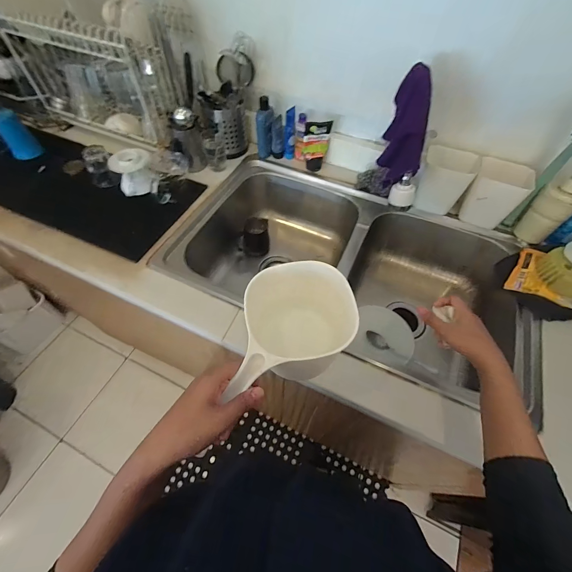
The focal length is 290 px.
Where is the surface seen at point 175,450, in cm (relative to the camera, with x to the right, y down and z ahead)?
(-10.3, 15.4, 27.1)

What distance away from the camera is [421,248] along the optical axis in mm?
838

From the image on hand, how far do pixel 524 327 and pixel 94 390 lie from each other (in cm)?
161.8

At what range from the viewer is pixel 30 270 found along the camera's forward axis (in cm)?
123.8

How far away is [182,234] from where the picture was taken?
70.7 cm

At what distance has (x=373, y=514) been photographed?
0.440 metres

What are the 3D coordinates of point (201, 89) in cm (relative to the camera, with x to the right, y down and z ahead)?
(-22.6, -52.3, 77.3)

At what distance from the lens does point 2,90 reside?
884 millimetres

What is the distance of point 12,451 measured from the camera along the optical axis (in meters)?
1.196

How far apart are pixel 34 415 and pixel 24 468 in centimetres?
22.2

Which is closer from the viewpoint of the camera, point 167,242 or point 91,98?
point 167,242

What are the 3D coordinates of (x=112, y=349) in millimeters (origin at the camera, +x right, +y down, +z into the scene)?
(-862, 317, 1443)

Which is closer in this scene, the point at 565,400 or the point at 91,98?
the point at 565,400

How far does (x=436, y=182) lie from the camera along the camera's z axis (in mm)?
690

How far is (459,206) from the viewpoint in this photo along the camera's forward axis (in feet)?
2.369

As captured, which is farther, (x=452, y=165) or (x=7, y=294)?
(x=7, y=294)

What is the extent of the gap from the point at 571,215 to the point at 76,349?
192.8 centimetres

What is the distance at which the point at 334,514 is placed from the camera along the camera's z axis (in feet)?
1.499

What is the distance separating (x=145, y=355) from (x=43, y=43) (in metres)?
1.207

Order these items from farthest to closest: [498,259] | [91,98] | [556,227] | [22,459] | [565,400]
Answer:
[22,459]
[91,98]
[498,259]
[556,227]
[565,400]

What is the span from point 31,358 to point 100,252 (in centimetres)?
115.2

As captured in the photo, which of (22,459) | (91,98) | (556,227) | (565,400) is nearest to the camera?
(565,400)

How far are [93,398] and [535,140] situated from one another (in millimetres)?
1813
